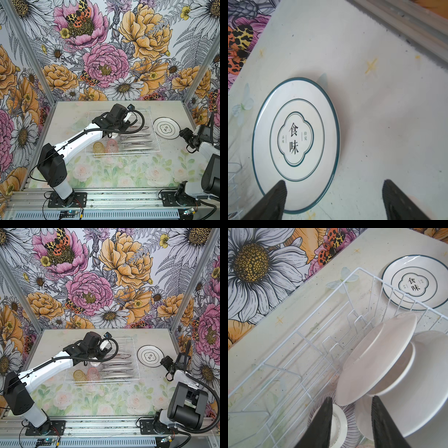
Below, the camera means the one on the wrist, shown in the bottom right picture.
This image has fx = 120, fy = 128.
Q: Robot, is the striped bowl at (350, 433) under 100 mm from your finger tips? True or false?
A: False
